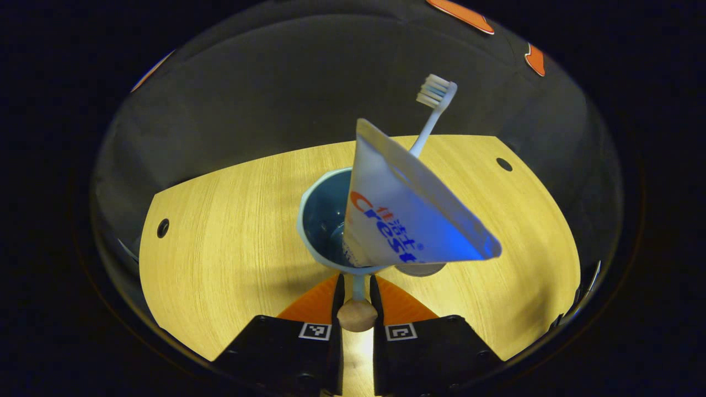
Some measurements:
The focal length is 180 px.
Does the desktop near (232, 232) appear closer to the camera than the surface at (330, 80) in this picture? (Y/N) N
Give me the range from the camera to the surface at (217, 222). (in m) About 0.295 m from the camera.
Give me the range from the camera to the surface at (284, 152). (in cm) It's roughly 38.1 cm from the lens.
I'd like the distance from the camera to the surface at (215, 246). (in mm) It's about 261 mm away.
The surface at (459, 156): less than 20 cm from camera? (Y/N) N
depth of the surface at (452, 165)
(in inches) I'd estimate 14.6 in.
